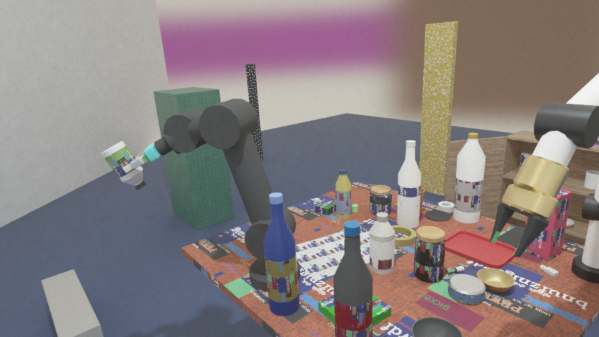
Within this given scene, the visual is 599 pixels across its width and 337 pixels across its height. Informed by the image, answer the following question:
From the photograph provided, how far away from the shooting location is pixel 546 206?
602mm

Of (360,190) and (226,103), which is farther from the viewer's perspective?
(360,190)

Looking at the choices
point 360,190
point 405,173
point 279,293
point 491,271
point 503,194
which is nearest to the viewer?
point 279,293

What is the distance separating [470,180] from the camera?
4.167 feet

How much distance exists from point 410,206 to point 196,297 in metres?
1.302

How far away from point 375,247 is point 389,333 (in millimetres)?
250

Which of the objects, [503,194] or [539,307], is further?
[503,194]

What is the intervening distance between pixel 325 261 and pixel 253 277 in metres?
0.234

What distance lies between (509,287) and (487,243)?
0.269 m

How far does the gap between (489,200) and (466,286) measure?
1.482 metres

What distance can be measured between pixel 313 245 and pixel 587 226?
1697 mm

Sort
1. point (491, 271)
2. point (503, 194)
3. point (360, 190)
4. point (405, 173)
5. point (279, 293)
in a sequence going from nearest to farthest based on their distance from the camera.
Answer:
point (279, 293)
point (491, 271)
point (405, 173)
point (360, 190)
point (503, 194)

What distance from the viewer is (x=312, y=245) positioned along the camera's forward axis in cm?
122.6

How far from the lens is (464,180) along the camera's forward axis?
4.199ft

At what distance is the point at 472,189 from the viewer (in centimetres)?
127.8

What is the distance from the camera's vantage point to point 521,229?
1239mm

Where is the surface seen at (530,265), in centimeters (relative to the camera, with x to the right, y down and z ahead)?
(64.9, 27.3, 105.2)

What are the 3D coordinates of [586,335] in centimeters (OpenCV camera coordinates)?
(122.3, 71.3, 159.5)

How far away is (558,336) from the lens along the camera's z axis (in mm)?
799

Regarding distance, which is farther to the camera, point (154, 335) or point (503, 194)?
point (503, 194)

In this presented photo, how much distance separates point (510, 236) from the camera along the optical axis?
1.197 meters

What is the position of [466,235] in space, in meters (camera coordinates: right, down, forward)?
(0.549, 0.220, 1.227)

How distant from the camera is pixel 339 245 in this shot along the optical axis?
1.220m
